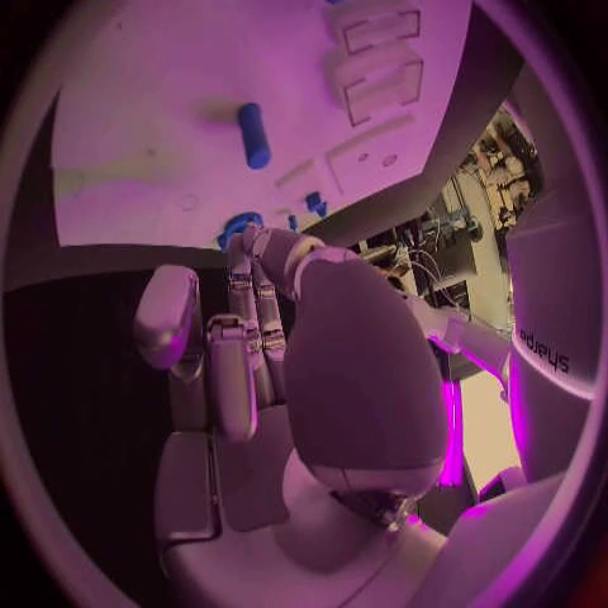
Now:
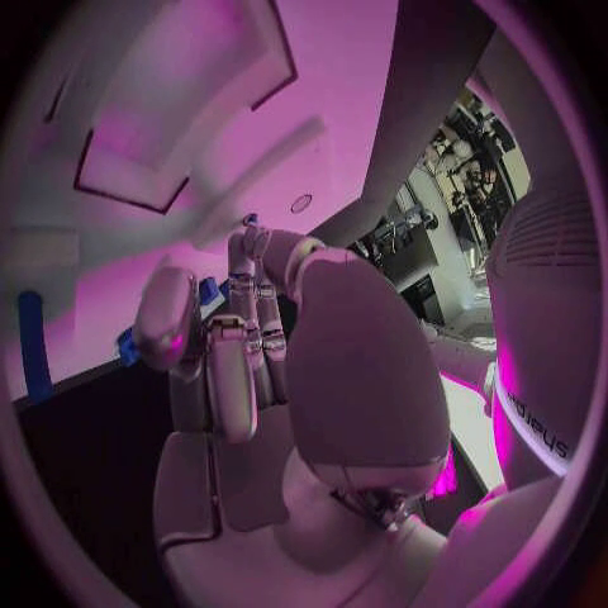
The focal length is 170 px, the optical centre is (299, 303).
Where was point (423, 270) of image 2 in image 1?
[462, 276]
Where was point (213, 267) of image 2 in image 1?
[323, 186]
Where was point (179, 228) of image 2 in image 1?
[332, 143]
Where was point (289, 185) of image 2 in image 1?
[387, 146]
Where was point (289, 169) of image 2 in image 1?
[391, 136]
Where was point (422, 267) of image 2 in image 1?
[461, 273]
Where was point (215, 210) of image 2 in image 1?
[352, 143]
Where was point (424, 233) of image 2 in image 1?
[468, 241]
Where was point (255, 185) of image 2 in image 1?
[374, 138]
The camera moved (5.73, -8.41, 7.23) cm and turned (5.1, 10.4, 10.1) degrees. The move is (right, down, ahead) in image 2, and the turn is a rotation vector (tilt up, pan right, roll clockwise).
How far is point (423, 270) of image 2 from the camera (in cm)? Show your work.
Same point in image 1: (462, 276)
Lens distortion: too large to triangulate
Depth by eye ≈ 117.5 cm
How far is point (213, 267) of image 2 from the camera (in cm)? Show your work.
Same point in image 1: (323, 186)
Lens distortion: too large to triangulate
Depth by eye ≈ 15.4 cm
